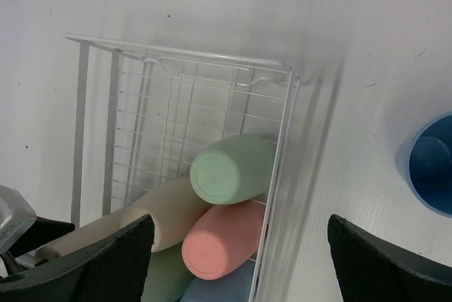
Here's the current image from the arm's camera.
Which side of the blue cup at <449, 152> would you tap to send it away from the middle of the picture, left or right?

left

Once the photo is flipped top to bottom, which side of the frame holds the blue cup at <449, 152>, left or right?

right

